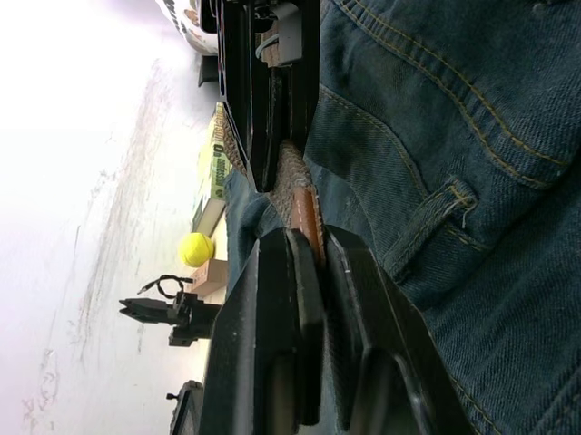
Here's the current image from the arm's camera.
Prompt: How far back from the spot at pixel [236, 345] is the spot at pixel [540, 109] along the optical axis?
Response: About 4.4 centimetres.

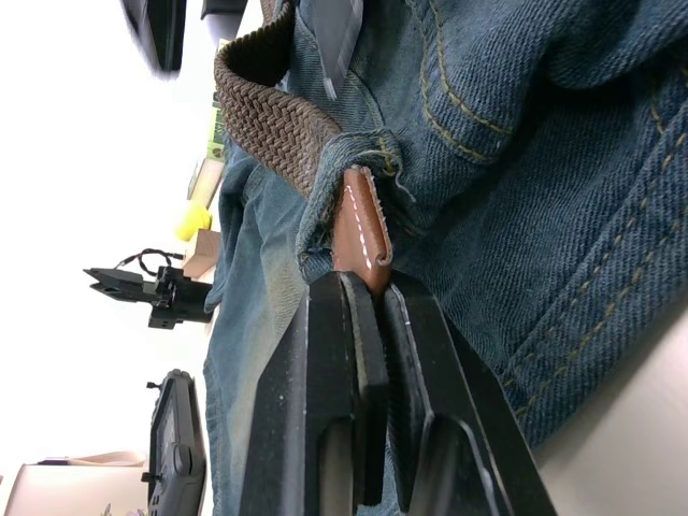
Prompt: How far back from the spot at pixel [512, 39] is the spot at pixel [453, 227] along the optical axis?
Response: About 3.7 centimetres.

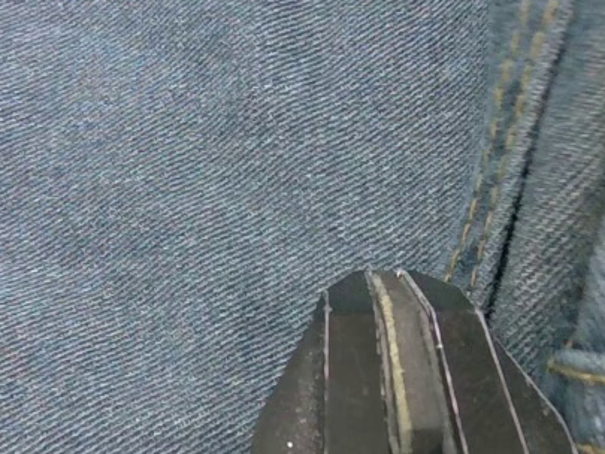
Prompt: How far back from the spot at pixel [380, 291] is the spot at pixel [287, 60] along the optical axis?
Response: About 3.5 centimetres.

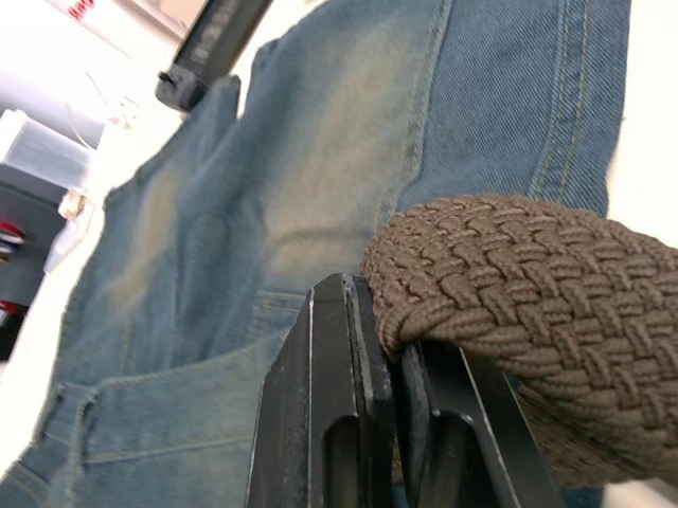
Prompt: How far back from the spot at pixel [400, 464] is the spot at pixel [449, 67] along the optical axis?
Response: About 11.1 centimetres.

